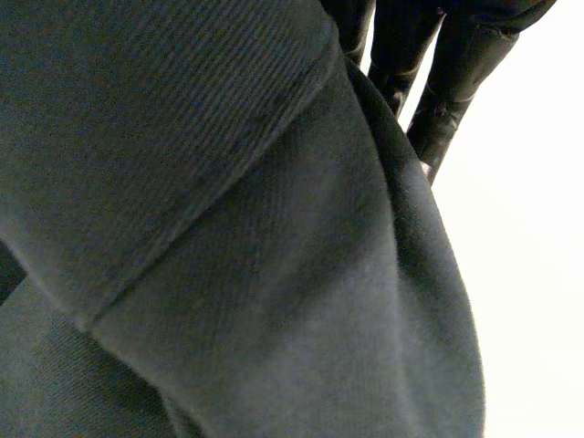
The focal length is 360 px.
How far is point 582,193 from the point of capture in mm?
456

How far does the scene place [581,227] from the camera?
1.476 feet

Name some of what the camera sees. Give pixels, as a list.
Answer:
- ribbed dark fabric [228,255]

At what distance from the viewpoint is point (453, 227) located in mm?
480

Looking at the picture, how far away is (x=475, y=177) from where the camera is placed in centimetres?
49.1

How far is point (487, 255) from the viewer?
0.466 m

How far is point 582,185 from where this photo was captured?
1.502 feet

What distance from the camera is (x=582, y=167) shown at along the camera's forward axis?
1.515 ft

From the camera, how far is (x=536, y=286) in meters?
0.448
